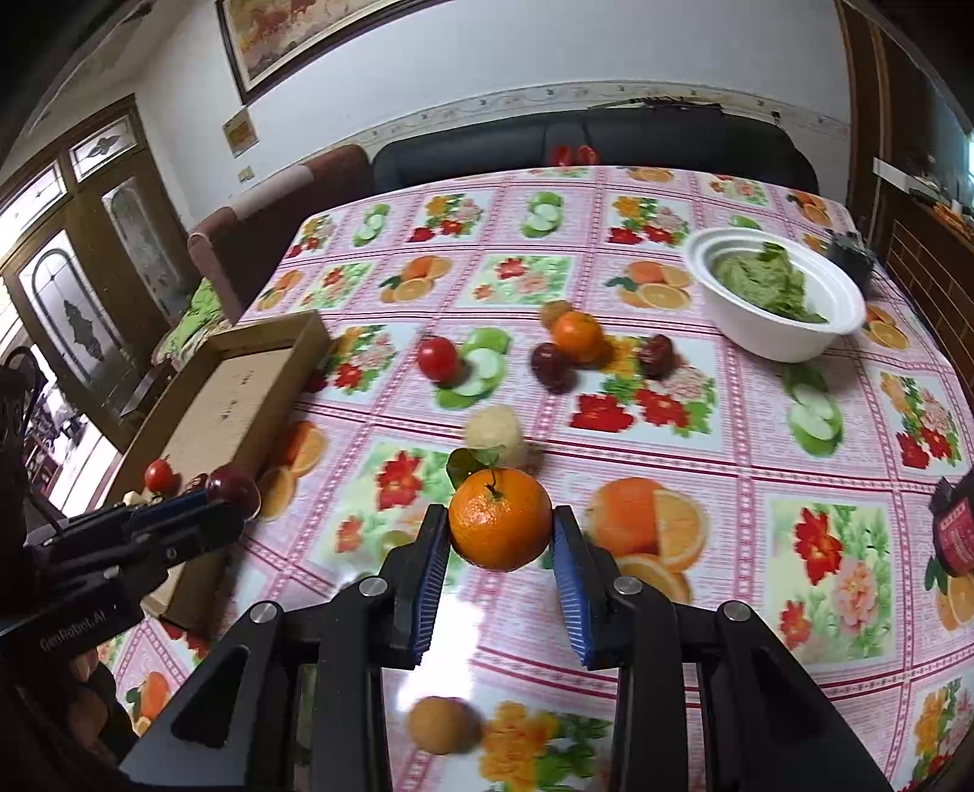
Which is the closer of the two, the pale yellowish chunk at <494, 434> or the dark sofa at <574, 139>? Checking the pale yellowish chunk at <494, 434> against the dark sofa at <574, 139>, the one with less depth is the pale yellowish chunk.
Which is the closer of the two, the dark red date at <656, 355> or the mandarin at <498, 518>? Checking the dark red date at <656, 355> against the mandarin at <498, 518>, the one with less depth is the mandarin.
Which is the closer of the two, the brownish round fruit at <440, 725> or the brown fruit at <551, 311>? Checking the brownish round fruit at <440, 725> against the brown fruit at <551, 311>, the one with less depth is the brownish round fruit.
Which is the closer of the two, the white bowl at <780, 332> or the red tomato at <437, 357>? Checking the white bowl at <780, 332> against the red tomato at <437, 357>, the one with less depth is the white bowl.
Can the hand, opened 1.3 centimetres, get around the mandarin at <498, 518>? No
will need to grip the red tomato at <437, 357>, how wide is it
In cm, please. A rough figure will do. A gripper closing on the red tomato at <437, 357> needs an opening of about 3 centimetres.
